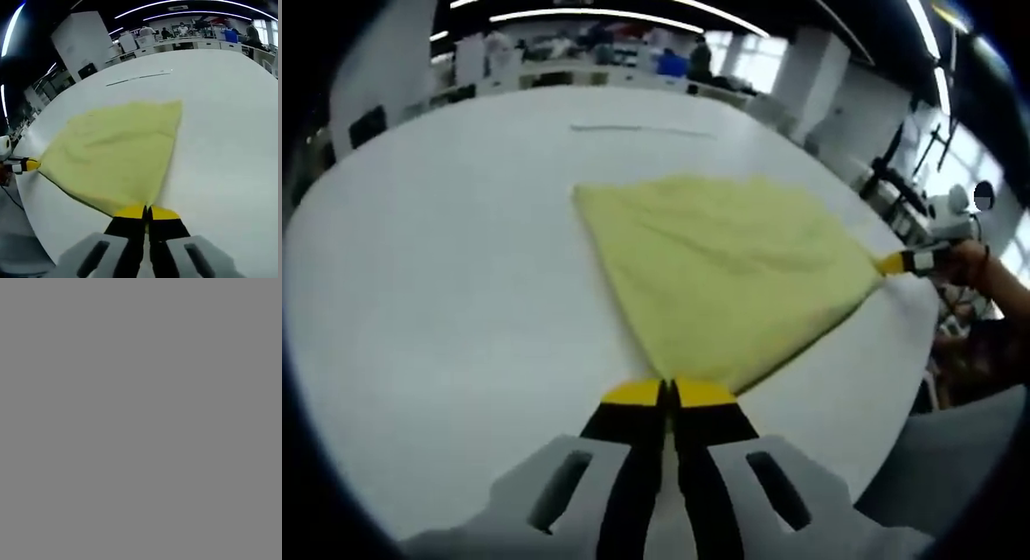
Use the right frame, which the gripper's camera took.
What is the depth value of point (566, 112)? No need to be exact. Use a full sentence.
=> Looking through the camera, point (566, 112) is about 42 centimeters away.
Along the viewing direction, how far away is point (604, 221)? No need to be exact. Use a full sentence.
=> Along the camera's viewing axis, point (604, 221) is 20 centimeters out.
When you look at this picture and think about how far things are from the camera, which would you say is nearer, point (802, 205) or point (742, 269)? Use a full sentence.
=> Weighing point (802, 205) against point (742, 269) for camera distance, the nearer is point (742, 269).
